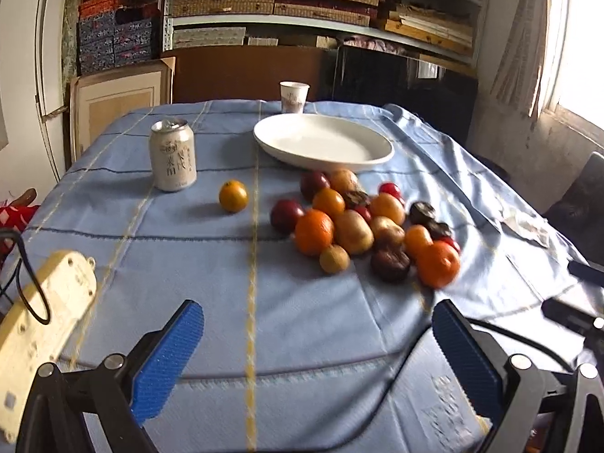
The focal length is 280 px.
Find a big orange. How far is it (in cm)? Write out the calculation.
Location: (315, 227)
Endpoints: (297, 248), (330, 217)
Span in pixels = √((330 − 297)² + (248 − 217)²) = 45 px
Actual span ≈ 4.4 cm
Distance = focal length × actual span / span in pixels = 280 × 4.4 / 45 = 27.4 cm
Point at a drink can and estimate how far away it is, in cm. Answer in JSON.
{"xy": [172, 137], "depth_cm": 31.1}
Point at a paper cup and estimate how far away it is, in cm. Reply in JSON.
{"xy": [294, 93], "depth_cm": 63.8}
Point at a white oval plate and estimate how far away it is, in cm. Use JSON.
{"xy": [309, 141], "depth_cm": 53.4}
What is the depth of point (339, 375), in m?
0.174
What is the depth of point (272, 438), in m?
0.132
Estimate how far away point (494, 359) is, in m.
0.065
